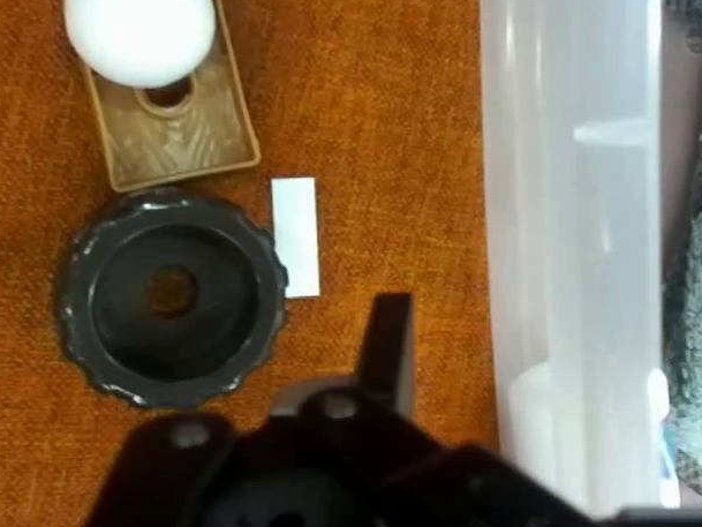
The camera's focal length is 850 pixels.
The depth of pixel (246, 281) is 9.8in.
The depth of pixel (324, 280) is 11.0in.
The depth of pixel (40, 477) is 10.4in.
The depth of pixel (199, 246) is 9.7in.
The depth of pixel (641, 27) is 6.2in.
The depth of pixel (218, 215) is 9.4in.
